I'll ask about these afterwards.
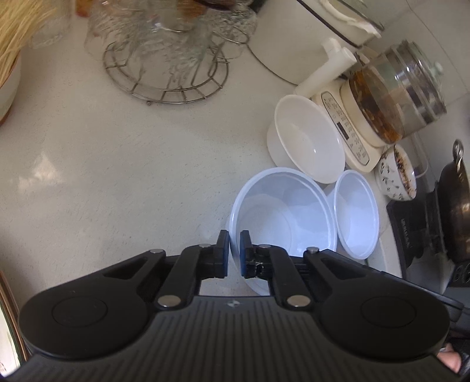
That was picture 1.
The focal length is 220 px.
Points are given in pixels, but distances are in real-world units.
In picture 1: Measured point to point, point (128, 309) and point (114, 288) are 0.5 in apart.
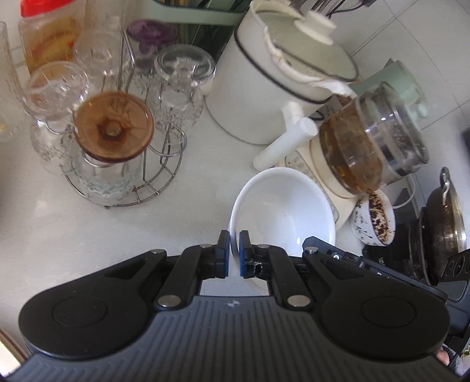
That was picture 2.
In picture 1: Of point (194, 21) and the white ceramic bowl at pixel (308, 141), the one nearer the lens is point (194, 21).
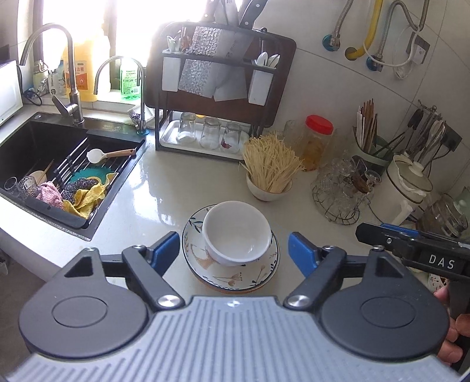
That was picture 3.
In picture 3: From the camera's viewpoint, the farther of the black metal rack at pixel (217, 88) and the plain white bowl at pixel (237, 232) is the black metal rack.
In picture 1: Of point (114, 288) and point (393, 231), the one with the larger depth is point (393, 231).
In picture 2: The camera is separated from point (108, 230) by 8.7 in.
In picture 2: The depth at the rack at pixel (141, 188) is 9.8 in.
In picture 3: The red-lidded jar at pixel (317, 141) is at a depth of 25.2 in.
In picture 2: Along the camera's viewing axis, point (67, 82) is 4.9 in out.
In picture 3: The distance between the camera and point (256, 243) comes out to 15.4 in.
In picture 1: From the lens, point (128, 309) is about 2.0 in away.
